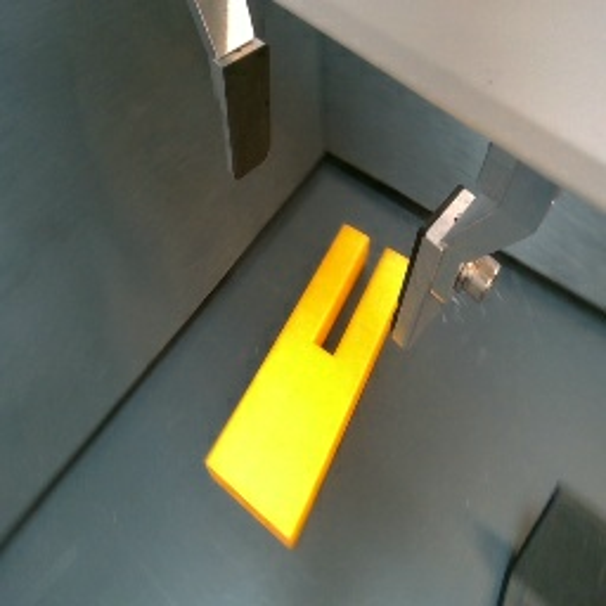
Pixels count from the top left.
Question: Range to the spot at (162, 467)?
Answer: 206mm

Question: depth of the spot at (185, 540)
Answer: 189mm

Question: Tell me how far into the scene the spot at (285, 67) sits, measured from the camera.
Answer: 288mm

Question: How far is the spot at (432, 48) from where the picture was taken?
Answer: 65mm

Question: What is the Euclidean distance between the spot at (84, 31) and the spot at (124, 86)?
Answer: 27mm

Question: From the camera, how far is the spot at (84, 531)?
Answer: 191mm

